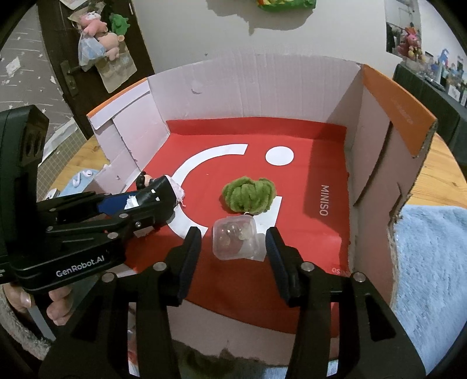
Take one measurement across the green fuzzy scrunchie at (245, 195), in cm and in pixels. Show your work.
True span ≈ 4.4 cm
Opposite edges: (222, 193), (274, 197)
Span in the image = √((274 − 222)² + (197 − 193)²) = 52 px
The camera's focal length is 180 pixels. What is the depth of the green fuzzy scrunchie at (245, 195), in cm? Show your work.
Depth = focal length × true span ÷ span in the image = 180 × 4.4 ÷ 52 = 15.2 cm
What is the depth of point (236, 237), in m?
0.132
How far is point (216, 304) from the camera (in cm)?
10.6
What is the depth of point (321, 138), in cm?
19.2
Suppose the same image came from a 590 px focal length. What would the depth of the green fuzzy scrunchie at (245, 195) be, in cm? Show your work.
Depth = focal length × true span ÷ span in the image = 590 × 4.4 ÷ 52 = 49.9 cm
